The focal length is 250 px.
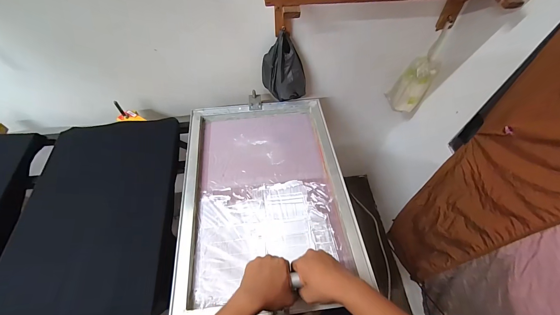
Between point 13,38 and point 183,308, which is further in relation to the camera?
point 13,38

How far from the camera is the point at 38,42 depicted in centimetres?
93.8

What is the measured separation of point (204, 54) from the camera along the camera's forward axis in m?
0.96

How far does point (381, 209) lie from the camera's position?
1.53 meters

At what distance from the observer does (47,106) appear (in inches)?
41.77

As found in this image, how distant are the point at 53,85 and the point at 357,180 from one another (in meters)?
1.65

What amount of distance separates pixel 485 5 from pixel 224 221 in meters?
0.98

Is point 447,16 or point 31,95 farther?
point 31,95

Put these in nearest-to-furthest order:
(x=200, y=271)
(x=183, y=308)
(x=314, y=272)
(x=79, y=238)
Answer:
(x=314, y=272), (x=183, y=308), (x=200, y=271), (x=79, y=238)

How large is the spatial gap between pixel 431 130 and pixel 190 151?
92.8 cm

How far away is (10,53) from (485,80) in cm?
158.4

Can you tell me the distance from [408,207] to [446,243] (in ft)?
0.76

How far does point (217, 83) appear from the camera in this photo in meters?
1.01

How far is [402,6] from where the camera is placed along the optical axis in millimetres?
890

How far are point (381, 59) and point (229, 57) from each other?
0.61 meters

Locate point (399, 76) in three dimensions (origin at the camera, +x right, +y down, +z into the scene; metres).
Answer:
(0.489, -0.333, 1.040)

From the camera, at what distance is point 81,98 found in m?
1.13

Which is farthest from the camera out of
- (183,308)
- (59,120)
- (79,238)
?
(59,120)

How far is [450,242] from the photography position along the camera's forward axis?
3.026ft

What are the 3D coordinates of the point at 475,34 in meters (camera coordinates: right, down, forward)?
(0.608, -0.384, 0.793)

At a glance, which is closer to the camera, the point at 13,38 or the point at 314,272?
the point at 314,272

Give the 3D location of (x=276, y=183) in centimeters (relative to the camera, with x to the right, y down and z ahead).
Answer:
(-0.9, 7.8, 76.4)

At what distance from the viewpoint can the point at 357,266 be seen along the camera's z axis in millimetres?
609
